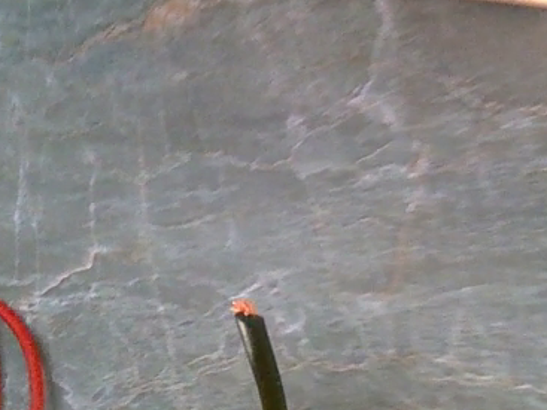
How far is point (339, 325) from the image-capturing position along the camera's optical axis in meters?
0.142

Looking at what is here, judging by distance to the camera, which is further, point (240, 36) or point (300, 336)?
point (240, 36)

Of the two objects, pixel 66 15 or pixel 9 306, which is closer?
pixel 9 306

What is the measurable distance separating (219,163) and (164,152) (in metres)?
0.016

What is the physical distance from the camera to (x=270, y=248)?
0.150 meters

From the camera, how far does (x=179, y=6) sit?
0.566ft

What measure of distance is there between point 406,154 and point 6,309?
0.368 ft

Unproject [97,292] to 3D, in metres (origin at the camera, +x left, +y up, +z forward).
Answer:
(0.046, -0.023, 0.152)

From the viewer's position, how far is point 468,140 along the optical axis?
5.93 inches

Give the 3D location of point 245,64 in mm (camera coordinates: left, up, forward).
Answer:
(8, 39, 165)

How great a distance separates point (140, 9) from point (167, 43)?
1.5 cm

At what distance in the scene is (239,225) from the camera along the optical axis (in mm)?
152

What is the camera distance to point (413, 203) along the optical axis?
14.8 cm

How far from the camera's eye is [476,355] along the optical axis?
136 millimetres

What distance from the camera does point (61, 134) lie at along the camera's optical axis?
0.166 metres

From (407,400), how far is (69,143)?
0.372 ft

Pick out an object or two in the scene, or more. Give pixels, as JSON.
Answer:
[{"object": "black cable", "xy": [263, 364]}]
